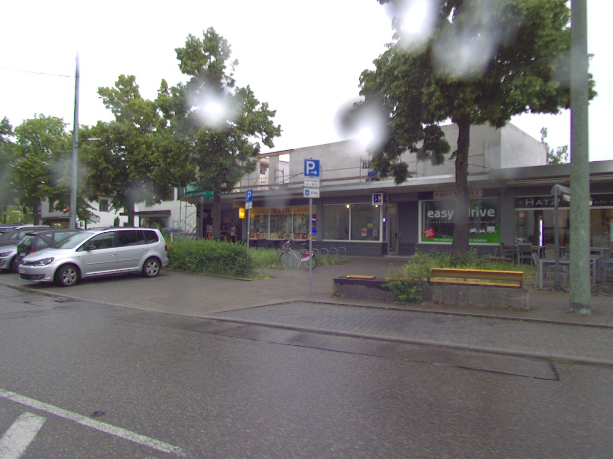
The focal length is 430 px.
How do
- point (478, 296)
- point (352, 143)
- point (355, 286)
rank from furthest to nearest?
point (352, 143) → point (355, 286) → point (478, 296)

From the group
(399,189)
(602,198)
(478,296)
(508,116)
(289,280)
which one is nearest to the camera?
(478,296)

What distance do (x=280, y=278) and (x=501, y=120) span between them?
9.44 metres

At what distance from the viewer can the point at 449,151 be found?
1697 centimetres

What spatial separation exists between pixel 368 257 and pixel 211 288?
13258mm

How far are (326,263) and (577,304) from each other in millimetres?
10688

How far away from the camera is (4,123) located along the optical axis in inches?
1286

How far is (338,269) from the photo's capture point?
673 inches

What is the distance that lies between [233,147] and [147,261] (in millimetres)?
7518

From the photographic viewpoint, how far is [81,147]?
2513 centimetres

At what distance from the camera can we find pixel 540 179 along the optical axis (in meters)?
17.1

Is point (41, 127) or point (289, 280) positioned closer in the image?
point (289, 280)

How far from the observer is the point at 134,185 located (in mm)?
28433

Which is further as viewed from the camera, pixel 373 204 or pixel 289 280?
pixel 373 204

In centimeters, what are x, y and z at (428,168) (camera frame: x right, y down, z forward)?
(587, -283, 2094)

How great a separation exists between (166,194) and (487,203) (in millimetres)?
20051

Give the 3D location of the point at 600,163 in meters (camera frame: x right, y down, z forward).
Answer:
(10.45, -2.30, 15.73)

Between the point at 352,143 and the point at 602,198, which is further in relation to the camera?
the point at 352,143

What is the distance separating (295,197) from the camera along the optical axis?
25074 millimetres

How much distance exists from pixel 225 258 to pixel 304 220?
41.0ft

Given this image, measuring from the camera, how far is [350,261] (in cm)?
2089

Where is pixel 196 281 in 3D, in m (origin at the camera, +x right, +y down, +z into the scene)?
(-3.37, 1.55, 13.21)

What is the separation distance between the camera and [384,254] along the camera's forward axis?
22982 millimetres
